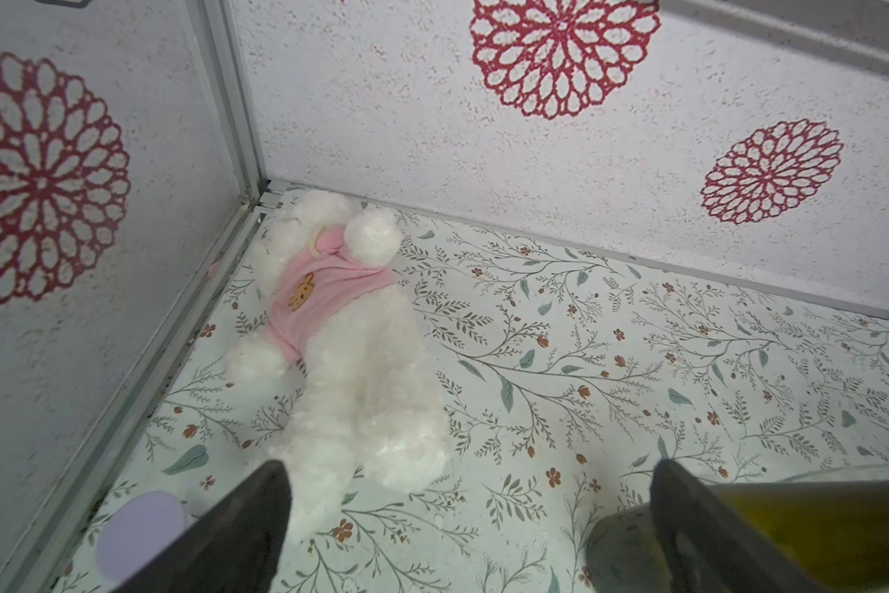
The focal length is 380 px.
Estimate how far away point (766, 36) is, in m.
0.419
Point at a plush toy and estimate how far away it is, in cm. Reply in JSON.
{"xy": [368, 416], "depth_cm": 27.8}
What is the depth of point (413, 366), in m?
0.307
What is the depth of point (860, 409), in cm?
51.8
